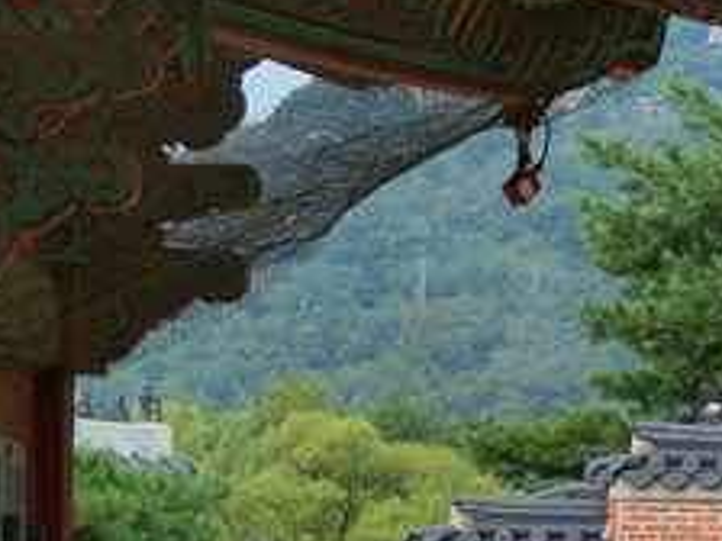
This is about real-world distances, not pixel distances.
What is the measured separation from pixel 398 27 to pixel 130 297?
2.64 metres

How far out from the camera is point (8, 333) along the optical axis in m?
10.7

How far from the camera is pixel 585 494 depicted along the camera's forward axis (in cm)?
3663

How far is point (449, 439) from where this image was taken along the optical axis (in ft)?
255

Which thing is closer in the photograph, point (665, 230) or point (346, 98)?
point (346, 98)

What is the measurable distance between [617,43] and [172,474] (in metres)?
16.6

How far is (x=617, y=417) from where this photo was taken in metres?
44.7

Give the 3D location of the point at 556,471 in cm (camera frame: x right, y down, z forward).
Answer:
(232, 240, 4543)

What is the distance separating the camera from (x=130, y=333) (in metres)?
11.5

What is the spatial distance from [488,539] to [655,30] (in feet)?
84.5

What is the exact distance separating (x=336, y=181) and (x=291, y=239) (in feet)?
1.12

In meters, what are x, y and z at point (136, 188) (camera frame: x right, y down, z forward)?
(-0.51, -0.19, 8.80)

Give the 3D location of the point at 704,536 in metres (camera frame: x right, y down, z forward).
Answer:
(3.17, 2.46, 35.20)

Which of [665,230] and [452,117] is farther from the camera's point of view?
[665,230]

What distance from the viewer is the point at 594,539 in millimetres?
35355

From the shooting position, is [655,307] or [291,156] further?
[655,307]

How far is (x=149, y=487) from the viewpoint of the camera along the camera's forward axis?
83.6 ft

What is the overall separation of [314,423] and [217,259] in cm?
6109

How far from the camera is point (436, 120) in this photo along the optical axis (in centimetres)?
1105

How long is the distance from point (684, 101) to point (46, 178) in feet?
119

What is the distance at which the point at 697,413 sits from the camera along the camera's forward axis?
140 ft
